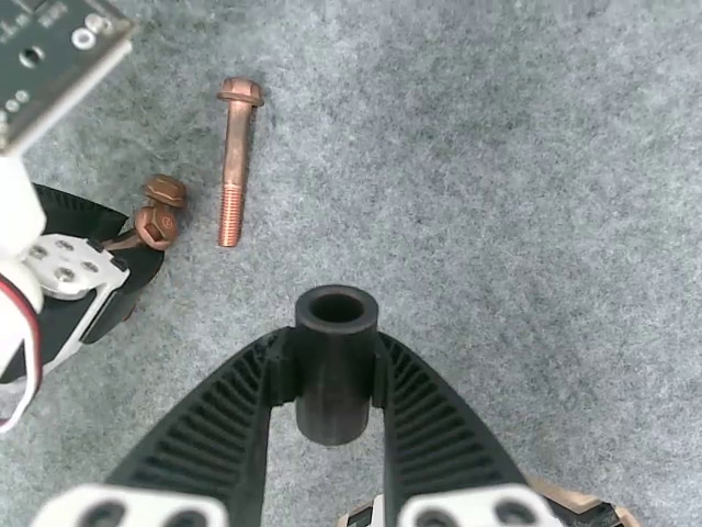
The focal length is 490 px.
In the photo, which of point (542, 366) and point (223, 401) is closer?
point (223, 401)

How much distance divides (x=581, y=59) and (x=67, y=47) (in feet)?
0.644

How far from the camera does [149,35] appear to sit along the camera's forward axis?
9.20 inches

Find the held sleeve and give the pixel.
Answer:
(335, 379)

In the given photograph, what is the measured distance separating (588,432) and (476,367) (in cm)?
5.8

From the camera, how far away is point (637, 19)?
21.0 cm

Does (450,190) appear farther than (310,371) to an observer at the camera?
Yes

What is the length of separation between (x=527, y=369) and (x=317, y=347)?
14.7 centimetres

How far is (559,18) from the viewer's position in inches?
8.41

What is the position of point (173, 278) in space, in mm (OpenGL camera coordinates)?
(-93, -7, -244)

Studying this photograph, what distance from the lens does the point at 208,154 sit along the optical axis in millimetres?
236

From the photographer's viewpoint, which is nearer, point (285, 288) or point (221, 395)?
point (221, 395)

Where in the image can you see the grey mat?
[527, 165]

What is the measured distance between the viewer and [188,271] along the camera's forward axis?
24.3cm

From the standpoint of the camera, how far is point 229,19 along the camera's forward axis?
22.9 centimetres

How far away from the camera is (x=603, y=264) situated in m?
0.221

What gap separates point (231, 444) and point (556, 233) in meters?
0.179

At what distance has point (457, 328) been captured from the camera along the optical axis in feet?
0.758

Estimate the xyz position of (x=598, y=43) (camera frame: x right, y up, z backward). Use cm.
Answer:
(10.2, 9.5, -21.3)
